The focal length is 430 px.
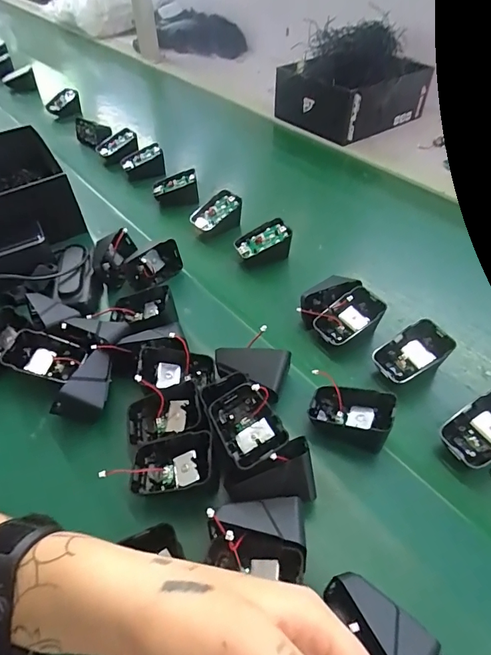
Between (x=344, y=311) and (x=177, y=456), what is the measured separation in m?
0.229

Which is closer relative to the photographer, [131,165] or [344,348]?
[344,348]

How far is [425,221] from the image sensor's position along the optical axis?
29.40 inches

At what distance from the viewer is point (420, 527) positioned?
1.073ft

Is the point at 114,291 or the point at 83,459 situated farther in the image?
the point at 114,291

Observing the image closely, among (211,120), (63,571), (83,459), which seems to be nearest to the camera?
(63,571)

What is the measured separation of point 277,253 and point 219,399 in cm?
24.9

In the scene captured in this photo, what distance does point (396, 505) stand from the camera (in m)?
0.338

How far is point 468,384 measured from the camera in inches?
16.37

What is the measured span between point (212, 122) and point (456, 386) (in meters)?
1.028

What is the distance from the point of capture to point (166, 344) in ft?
1.328

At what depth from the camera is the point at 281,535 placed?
27.4cm

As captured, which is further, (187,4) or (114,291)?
(187,4)

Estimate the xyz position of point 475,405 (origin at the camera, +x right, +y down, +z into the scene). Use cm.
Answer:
(19.8, 6.7, 36.5)

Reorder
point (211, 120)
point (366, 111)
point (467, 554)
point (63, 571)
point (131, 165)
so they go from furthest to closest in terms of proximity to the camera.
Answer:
1. point (211, 120)
2. point (366, 111)
3. point (131, 165)
4. point (467, 554)
5. point (63, 571)

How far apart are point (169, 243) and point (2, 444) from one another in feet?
0.897

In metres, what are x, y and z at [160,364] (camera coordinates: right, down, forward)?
(-0.080, 0.035, 0.404)

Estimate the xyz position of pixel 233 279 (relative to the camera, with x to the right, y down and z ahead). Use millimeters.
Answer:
(-15, -59, 533)

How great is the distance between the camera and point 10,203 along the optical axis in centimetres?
52.0

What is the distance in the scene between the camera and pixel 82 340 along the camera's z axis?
0.428 m

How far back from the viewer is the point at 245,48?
4.631ft

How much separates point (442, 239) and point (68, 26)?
5.233ft

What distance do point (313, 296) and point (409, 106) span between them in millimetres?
615
